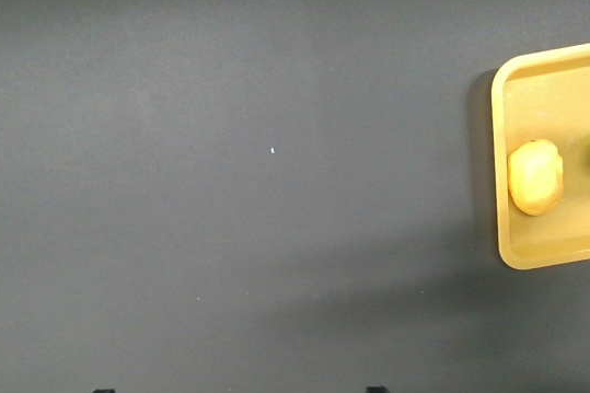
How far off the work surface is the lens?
554 mm
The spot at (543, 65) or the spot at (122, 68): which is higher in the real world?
The spot at (543, 65)
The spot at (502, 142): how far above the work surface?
29 mm
